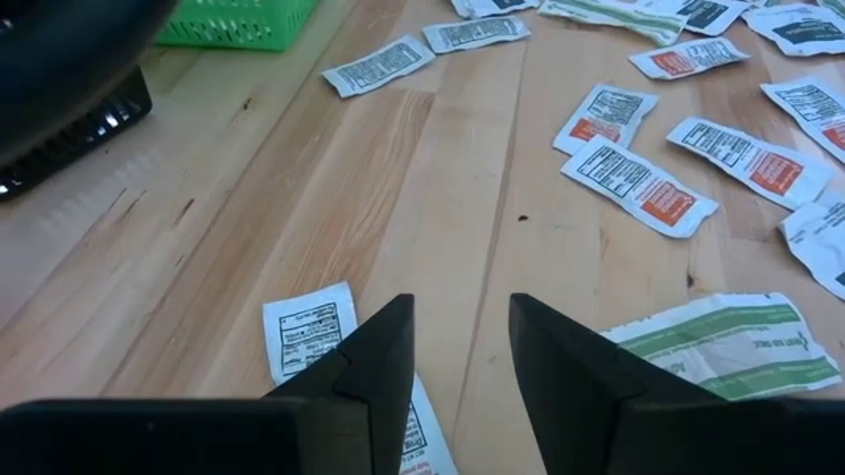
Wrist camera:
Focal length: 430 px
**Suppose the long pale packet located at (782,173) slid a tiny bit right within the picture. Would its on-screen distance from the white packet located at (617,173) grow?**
Yes.

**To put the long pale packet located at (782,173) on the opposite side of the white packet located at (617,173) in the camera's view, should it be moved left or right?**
Left.

